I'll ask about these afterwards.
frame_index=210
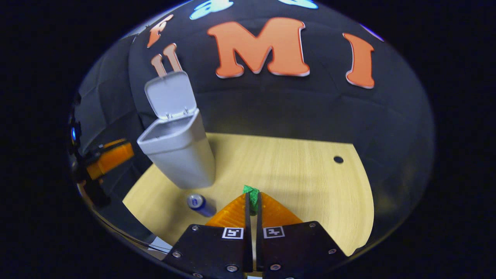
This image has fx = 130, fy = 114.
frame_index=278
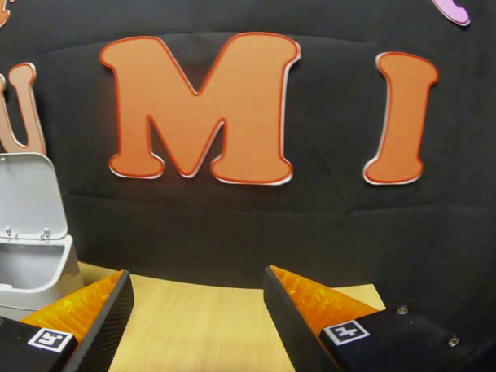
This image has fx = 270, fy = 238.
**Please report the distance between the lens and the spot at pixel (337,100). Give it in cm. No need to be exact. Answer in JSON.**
{"answer_cm": 44}

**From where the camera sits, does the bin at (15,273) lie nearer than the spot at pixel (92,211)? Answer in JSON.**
{"answer": true}

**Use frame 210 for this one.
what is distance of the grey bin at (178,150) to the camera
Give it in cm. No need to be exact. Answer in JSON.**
{"answer_cm": 33}

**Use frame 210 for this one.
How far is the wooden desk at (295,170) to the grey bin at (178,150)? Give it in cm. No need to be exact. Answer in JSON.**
{"answer_cm": 42}

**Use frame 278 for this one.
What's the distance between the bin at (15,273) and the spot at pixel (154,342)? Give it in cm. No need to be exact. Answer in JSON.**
{"answer_cm": 35}

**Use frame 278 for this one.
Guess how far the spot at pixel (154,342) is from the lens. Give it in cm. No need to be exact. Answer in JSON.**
{"answer_cm": 45}

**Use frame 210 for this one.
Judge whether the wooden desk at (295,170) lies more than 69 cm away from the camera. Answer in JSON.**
{"answer": false}

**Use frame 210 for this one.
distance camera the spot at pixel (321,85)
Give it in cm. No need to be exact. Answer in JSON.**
{"answer_cm": 37}

